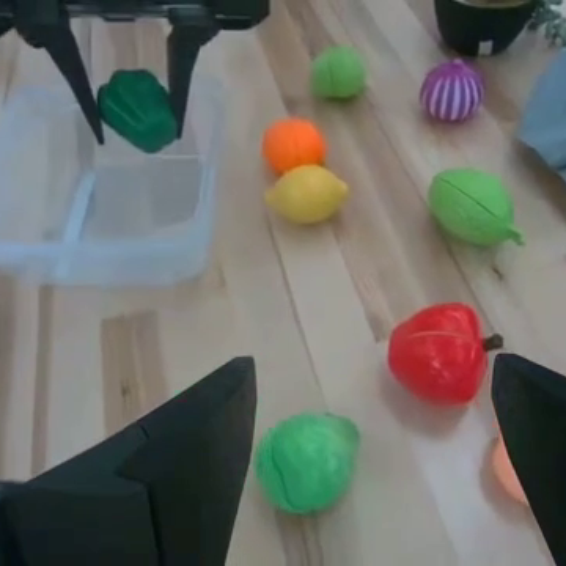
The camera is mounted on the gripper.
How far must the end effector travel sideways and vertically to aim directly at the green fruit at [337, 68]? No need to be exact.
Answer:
Move 0 centimeters to the left and 8 centimeters up to align with the green fruit at [337, 68].
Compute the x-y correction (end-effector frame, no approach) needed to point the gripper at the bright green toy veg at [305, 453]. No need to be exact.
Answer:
It needs 2 centimeters to the left and 12 centimeters down.
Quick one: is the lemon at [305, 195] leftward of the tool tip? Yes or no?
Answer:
Yes.
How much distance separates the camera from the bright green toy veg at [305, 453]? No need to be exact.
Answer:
26 centimeters.
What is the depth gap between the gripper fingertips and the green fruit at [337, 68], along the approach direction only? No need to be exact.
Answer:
40 centimeters in the pointing direction.
